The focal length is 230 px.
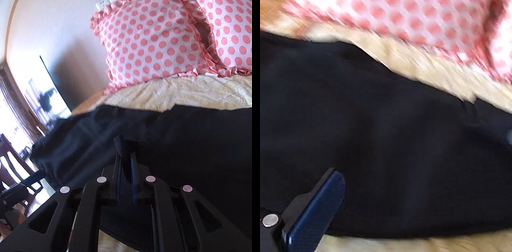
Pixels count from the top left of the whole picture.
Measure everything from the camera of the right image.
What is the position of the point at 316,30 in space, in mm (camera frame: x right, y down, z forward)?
(-137, -170, 398)

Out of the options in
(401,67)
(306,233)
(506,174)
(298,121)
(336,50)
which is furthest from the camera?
(401,67)

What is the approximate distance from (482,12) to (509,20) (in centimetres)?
9.0

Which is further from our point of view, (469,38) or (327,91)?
(469,38)

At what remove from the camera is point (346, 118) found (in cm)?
21.6

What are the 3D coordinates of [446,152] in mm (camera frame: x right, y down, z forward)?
(59, 26, 222)

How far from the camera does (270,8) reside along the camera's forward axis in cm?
43.1

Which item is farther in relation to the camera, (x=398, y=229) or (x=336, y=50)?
(x=336, y=50)

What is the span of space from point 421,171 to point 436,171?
1.5 cm

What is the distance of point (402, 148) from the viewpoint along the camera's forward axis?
209mm

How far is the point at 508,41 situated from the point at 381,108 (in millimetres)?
474

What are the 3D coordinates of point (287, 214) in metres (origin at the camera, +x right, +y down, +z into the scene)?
(-0.040, 0.034, 0.081)

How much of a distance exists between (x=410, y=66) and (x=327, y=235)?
1.056 feet

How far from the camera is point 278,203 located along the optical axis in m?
0.126

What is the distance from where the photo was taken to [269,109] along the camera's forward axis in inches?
7.37

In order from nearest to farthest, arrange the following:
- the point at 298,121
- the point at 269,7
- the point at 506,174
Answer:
the point at 298,121
the point at 506,174
the point at 269,7

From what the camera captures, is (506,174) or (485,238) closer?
(485,238)

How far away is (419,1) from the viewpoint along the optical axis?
46.0cm

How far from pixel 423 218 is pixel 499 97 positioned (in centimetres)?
35.8

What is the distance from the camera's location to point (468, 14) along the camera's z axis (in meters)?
0.488

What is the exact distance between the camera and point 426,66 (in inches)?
16.76

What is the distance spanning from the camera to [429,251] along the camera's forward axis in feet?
0.451

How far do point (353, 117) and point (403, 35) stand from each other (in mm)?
339
